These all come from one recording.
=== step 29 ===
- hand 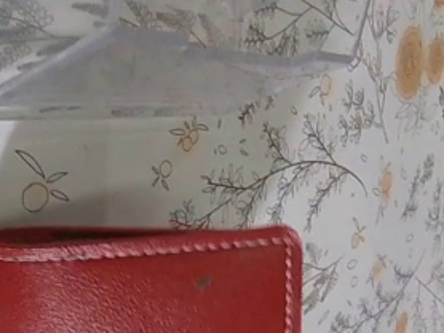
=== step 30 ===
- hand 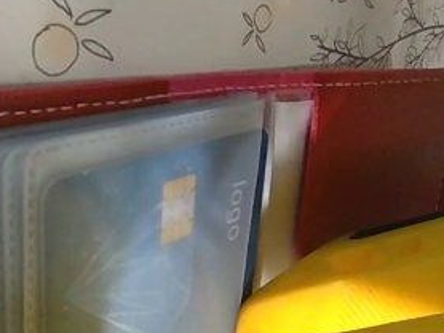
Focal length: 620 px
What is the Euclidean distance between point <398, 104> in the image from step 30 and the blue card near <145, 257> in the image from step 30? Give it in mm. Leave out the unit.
96
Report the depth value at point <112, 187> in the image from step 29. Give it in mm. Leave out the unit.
180
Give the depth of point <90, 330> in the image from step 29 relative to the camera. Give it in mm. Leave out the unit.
137
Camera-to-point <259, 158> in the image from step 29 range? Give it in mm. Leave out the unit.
245
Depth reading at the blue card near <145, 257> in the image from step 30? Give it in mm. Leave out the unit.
99
